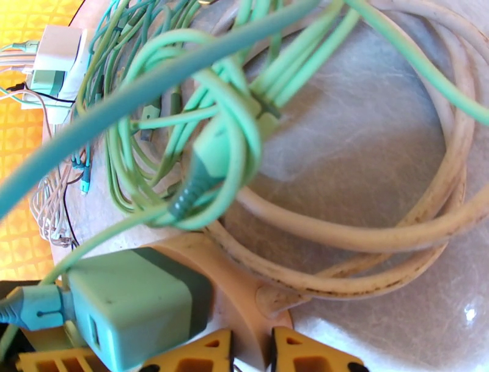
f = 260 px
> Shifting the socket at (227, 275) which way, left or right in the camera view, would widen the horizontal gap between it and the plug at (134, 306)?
right
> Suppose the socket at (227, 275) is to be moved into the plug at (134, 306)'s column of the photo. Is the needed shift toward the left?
yes
